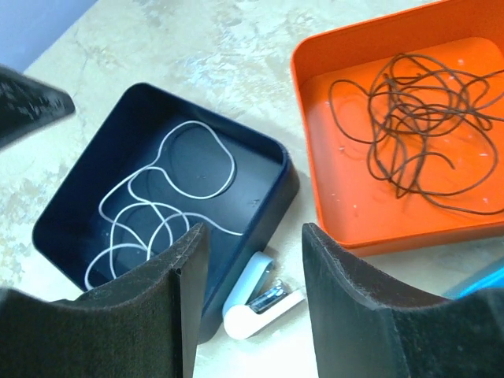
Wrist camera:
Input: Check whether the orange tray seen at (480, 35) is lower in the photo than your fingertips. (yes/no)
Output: no
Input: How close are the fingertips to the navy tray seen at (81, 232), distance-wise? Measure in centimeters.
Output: 27.6 cm
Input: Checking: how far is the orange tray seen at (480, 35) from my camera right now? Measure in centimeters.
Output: 30.8 cm
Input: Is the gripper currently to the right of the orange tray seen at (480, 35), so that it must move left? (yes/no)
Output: no
